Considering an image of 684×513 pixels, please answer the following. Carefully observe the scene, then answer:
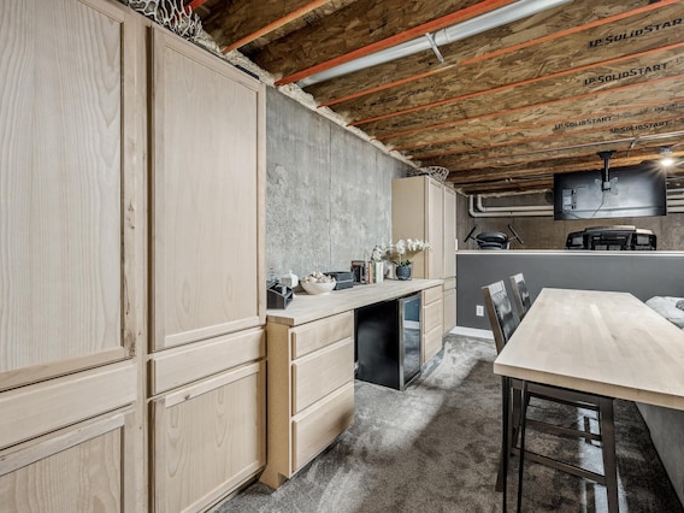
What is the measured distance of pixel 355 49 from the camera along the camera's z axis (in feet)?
6.70

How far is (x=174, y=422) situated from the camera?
4.40 feet

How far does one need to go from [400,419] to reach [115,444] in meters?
1.77

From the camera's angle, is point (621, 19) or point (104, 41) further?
point (621, 19)

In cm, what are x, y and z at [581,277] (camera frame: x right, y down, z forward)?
(307, 27, 426)

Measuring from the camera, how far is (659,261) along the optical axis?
3.89 metres

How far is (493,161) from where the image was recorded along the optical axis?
4.73 meters

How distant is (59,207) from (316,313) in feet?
3.71

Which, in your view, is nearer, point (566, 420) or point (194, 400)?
point (194, 400)

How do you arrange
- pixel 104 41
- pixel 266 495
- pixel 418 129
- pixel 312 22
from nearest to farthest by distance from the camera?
pixel 104 41
pixel 266 495
pixel 312 22
pixel 418 129

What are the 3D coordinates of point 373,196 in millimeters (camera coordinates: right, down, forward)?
(363, -669, 3780)

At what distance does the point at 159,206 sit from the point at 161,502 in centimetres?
112

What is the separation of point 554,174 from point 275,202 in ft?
16.4

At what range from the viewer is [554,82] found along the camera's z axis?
2.52 m

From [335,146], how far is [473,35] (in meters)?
1.45

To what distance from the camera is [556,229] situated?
7350 mm

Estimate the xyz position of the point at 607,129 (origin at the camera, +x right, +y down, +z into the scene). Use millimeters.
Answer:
(2741, -1310, 3418)

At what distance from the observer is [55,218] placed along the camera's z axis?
1035 millimetres

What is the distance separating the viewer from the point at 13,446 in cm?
96

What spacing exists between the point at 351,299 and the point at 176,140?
133cm

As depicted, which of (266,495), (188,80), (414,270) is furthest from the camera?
(414,270)

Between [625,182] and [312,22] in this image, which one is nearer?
[312,22]

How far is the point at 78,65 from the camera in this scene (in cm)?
107
